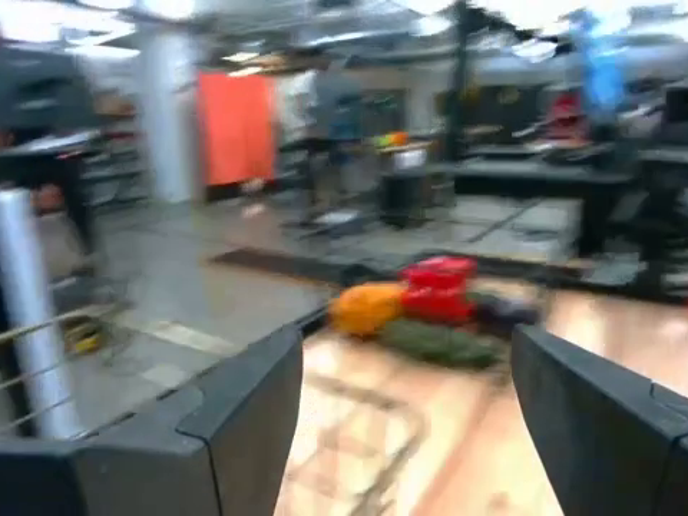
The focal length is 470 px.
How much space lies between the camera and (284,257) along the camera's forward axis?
4098 millimetres

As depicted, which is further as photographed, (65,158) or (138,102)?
(138,102)

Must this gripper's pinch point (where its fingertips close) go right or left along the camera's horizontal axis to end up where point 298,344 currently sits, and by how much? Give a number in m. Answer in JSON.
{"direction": "left", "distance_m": 0.025}

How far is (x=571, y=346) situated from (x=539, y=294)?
0.64 meters

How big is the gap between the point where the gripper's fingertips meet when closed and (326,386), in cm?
37.6

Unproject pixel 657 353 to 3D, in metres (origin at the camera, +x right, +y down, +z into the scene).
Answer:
(0.348, 0.106, 0.495)

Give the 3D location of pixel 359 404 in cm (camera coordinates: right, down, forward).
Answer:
(1.4, 13.8, 43.3)

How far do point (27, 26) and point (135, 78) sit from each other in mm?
1160

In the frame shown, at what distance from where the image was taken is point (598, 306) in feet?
2.06

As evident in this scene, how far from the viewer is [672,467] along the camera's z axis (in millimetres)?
54

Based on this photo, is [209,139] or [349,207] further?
[209,139]

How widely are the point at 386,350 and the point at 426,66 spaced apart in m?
4.84

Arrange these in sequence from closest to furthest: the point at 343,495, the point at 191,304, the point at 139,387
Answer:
1. the point at 343,495
2. the point at 139,387
3. the point at 191,304

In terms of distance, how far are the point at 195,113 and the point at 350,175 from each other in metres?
2.26

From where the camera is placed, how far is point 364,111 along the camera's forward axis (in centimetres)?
446.9

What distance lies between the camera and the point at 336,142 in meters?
4.43

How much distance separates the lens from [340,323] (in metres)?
0.58

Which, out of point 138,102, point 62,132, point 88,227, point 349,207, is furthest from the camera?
point 138,102

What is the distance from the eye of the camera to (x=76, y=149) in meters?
2.68

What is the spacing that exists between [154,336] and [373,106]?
3.11 m

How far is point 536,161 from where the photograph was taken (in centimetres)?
111.8

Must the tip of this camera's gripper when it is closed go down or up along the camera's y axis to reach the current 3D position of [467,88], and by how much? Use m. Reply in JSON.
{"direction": "up", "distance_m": 0.443}

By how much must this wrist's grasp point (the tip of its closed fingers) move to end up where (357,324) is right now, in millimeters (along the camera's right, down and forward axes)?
(2, 61, 457)

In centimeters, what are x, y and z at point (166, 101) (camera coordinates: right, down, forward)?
(-208.5, -185.4, 558.4)

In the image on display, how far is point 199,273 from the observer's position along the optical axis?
3.75 metres
